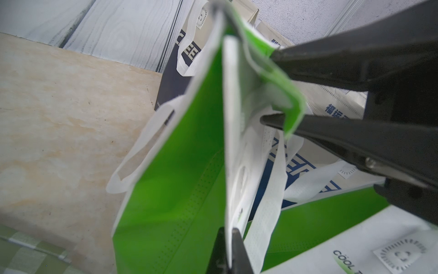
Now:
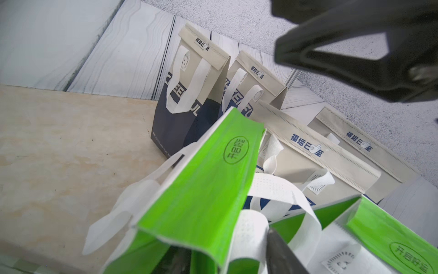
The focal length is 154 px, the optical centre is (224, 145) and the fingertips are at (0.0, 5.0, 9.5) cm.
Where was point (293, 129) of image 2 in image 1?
[330, 98]
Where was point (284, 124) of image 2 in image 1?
[320, 91]
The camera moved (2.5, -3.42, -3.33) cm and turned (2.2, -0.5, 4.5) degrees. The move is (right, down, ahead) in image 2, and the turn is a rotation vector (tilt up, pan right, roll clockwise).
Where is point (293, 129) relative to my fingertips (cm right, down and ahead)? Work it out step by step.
In image 1: (330, 98)
Lens distortion: small
Without the rotation = (330, 98) rotated by (-2.2, 0.5, -4.5) degrees = (327, 96)
Shift in x = 327 - 293 = 34 px
Pixels from centre = 327 - 224 = 103 px
Depth = (focal length * move right - pixels from centre * move ahead) / shift = (154 * 2.5 - 103 * (-3.33)) / 34 = (385 - (-342.99)) / 34 = 727.99 / 34 = 21.4 cm
Right of the camera ~ 9.7 cm
Down from the camera ~ -2.1 cm
Offset = (right, down, depth) - fingertips = (9.7, -2.1, 21.4) - (0.0, 5.0, 9.5) = (9.7, -7.1, 11.9) cm
Is that point where the fingertips would close? no
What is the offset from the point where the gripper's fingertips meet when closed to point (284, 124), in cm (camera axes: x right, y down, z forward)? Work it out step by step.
In image 1: (320, 91)
Lens distortion: small
Without the rotation = (320, 91) rotated by (-2.2, 0.5, -4.5) degrees = (316, 90)
Shift in y = 90 - 124 = -34 px
Pixels from centre = 90 - 145 = -55 px
Depth = (focal length * move down - pixels from centre * move ahead) / shift = (154 * (-3.42) - (-55) * (-3.33)) / (-34) = (-526.68 - 183.15) / (-34) = -709.83 / (-34) = 20.9 cm
Right of the camera ~ 8.2 cm
Down from the camera ~ -2.7 cm
Offset = (right, down, depth) - fingertips = (8.2, -2.7, 20.9) - (0.0, 5.0, 9.5) = (8.2, -7.7, 11.4) cm
Is that point where the fingertips would close? no
